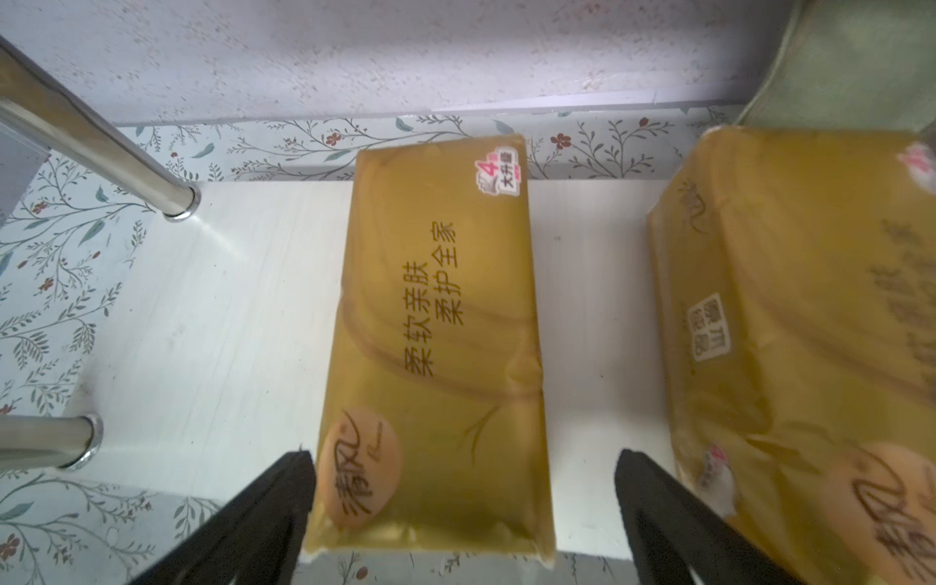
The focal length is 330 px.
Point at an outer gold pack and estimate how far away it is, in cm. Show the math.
Pixel: (437, 338)
Opposite edges: (429, 548), (446, 142)
Span in the image = sqrt((446 - 429)^2 + (548 - 142)^2) = 406 px
Actual span ≈ 14.7 cm
Distance from the camera = focal length * actual span / span in the image = 330 * 14.7 / 406 = 11.9 cm
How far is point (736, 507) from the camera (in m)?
0.113
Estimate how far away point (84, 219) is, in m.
0.357
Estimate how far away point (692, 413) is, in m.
0.143
